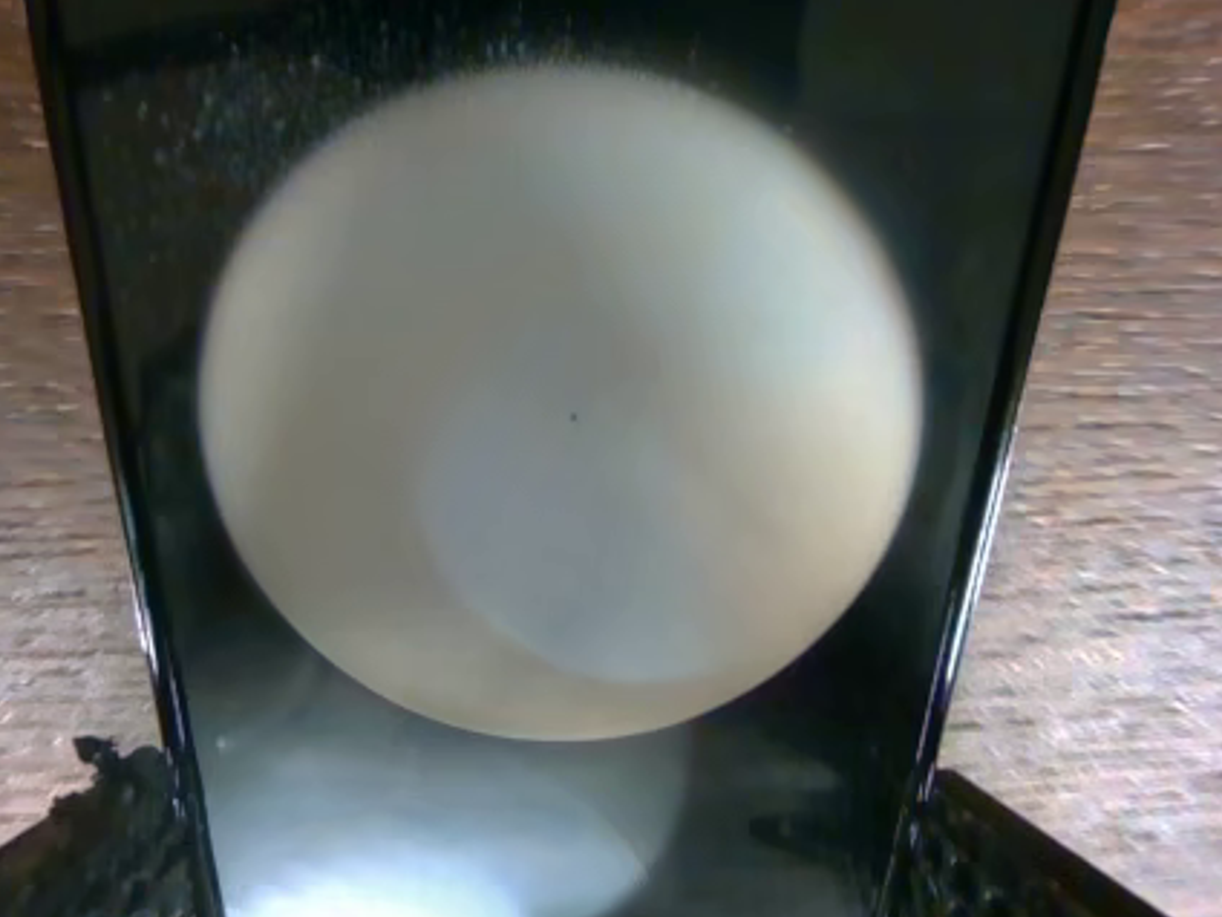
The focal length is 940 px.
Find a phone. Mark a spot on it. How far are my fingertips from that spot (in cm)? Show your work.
Where the fingertips would meet: pixel (557, 814), depth ≈ 9.5 cm
Phone: pixel (563, 457), depth ≈ 7.6 cm
Forward = object depth − fingertip depth = 7.6 − 9.5 = -1.9 cm
Right of the fingertips ≈ 0.1 cm
Down from the fingertips ≈ -3.6 cm
Distance = √(forward² + right² + down²) = √((-1.9)² + 0.1² + (-3.6)²) = 4.1 cm
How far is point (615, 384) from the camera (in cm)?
7.4
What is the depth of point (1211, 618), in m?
0.092
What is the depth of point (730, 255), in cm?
7.1
